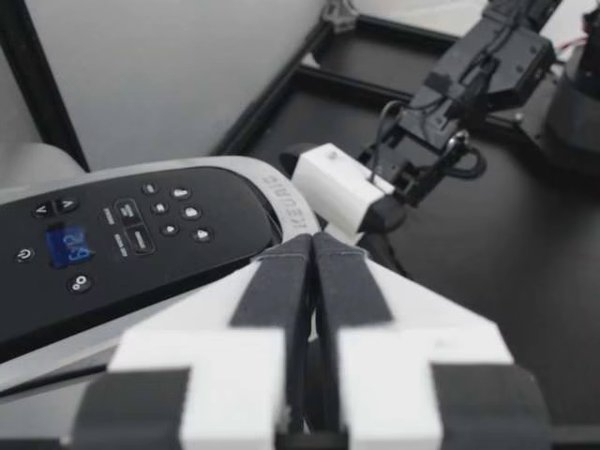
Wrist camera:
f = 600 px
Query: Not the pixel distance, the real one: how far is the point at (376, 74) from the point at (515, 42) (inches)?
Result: 16.0
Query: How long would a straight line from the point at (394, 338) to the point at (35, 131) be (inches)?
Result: 18.3
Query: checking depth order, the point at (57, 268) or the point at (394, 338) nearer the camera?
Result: point at (394, 338)
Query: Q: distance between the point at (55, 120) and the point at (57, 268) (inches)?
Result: 9.4
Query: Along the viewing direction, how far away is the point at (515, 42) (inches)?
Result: 18.6
